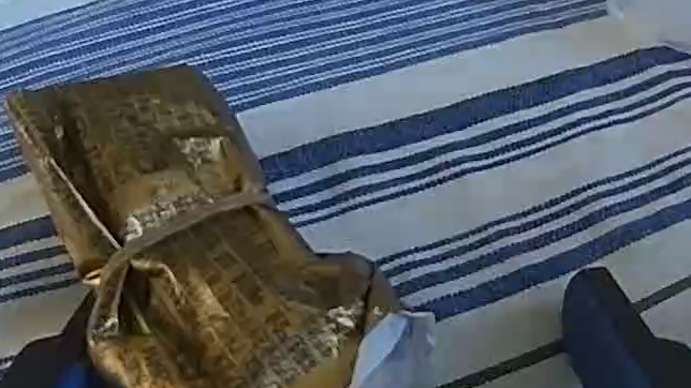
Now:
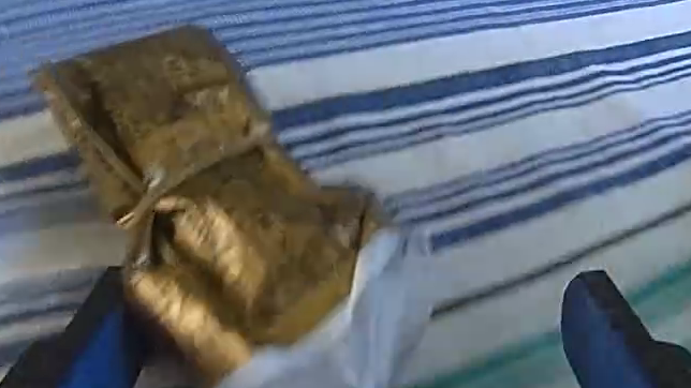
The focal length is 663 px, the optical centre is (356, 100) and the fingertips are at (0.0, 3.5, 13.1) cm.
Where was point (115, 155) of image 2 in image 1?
[89, 202]
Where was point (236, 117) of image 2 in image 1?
[227, 170]
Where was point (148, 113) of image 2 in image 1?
[130, 157]
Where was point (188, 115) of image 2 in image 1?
[174, 164]
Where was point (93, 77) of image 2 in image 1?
[73, 112]
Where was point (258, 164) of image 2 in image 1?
[250, 227]
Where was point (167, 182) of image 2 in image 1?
[145, 239]
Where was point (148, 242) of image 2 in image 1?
[118, 305]
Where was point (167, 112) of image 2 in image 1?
[152, 158]
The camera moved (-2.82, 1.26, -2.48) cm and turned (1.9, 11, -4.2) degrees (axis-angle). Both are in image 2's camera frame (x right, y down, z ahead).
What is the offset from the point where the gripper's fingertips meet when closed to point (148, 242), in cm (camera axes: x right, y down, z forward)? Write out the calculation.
Same point in image 1: (118, 305)
Lens distortion: too large to triangulate
Estimated depth: about 11.7 cm
Right of the camera: about -3.9 cm
Down from the camera: about 2.7 cm
Offset = (right, down, depth) - fingertips = (-3.9, 2.7, 11.7) - (0.0, 3.5, 13.1) = (-3.9, -0.8, -1.4) cm
Would closing now pinch that exact spot? maybe
